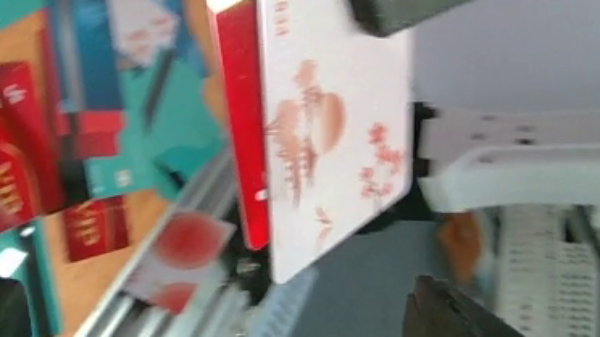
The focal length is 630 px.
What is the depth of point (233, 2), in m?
0.101
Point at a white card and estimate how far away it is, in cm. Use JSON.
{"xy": [336, 83], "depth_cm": 12.5}
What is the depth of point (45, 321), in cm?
37.2
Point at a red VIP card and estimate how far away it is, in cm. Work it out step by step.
Position in the image: (95, 229)
Opposite edges: (91, 200), (101, 254)
Apparent size = √((101 - 91)² + (254 - 200)²) = 55 px
Real size ≈ 3.6 cm
Depth = focal length · real size / apparent size = 630 · 3.6 / 55 = 41.2 cm
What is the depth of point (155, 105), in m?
0.468
